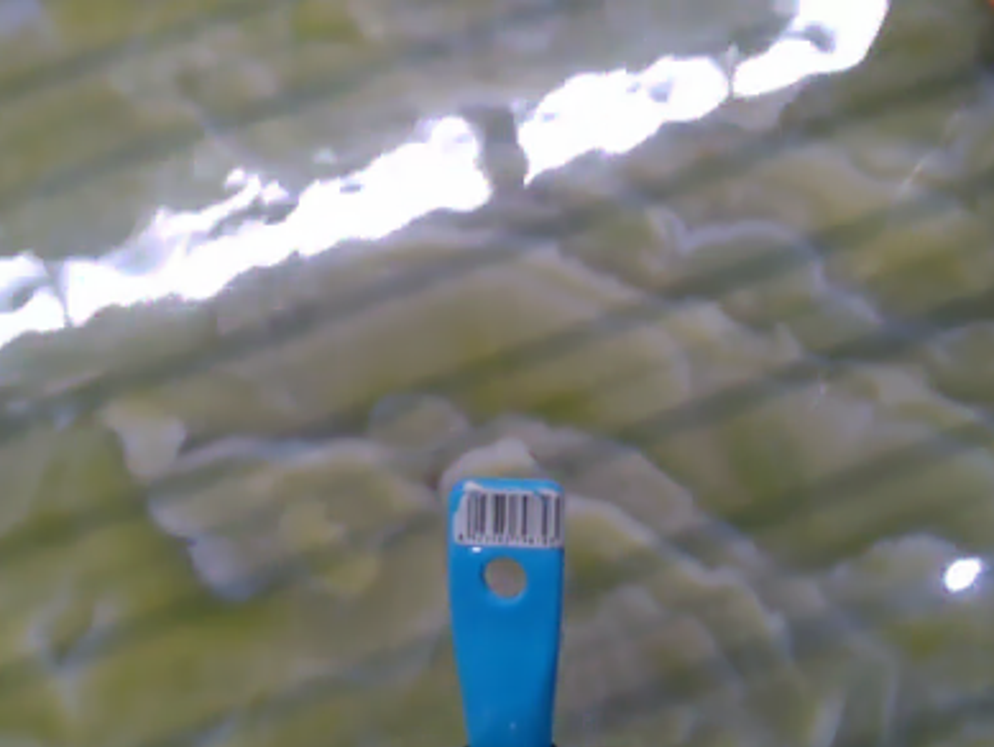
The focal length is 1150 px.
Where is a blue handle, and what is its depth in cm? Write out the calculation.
Position in the image: (504, 510)
Opposite edges: (456, 643), (558, 643)
Size in pixels = 558 - 456 = 102 px
Real size ≈ 1.4 cm
Distance = focal length * real size / size in pixels = 1150 * 1.4 / 102 = 15.8 cm
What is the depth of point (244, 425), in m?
0.381
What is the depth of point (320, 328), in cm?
38.9
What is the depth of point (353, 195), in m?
0.399
